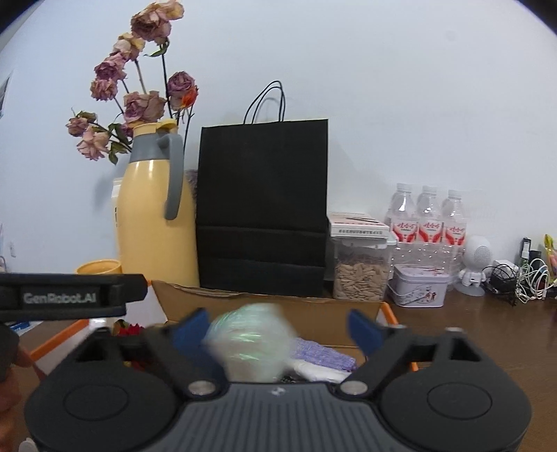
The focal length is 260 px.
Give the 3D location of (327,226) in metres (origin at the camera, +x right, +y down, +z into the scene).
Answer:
(0.082, -0.043, 0.441)

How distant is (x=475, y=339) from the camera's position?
0.302m

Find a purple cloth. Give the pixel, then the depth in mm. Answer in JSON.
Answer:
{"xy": [323, 355], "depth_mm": 288}

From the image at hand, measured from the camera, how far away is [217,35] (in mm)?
483

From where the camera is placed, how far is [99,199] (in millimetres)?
656

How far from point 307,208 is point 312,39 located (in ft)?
1.399

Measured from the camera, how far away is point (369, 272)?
0.435m

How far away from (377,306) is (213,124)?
0.522 metres

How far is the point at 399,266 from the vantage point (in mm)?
471

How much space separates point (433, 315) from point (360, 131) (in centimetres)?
40.0

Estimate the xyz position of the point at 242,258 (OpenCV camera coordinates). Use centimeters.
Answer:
(-6.9, 1.4, 49.0)

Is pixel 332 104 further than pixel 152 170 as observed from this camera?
Yes

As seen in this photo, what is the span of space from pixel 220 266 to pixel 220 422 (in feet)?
1.533

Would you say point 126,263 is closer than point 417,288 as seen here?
Yes

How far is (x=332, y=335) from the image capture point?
1.041ft

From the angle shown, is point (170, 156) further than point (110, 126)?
No

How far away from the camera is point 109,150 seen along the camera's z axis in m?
0.419

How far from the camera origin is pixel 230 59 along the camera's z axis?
1.635 ft
